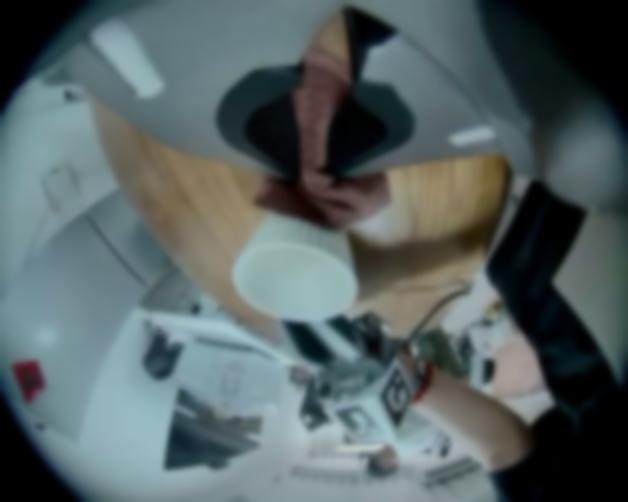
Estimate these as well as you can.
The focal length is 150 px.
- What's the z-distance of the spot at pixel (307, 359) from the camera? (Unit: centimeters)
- Approx. 16.6 cm
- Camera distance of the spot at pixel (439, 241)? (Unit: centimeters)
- Approx. 17.5 cm
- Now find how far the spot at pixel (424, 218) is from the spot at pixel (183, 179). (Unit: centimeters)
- Approx. 31.0 cm
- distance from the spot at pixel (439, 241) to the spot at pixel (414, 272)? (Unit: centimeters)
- Approx. 6.6 cm
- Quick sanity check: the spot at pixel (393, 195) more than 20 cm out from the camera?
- No
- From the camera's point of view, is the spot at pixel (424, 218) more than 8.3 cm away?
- Yes
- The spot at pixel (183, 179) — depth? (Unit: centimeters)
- Approx. 14.1 cm
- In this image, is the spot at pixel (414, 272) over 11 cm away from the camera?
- Yes
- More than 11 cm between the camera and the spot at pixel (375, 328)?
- Yes
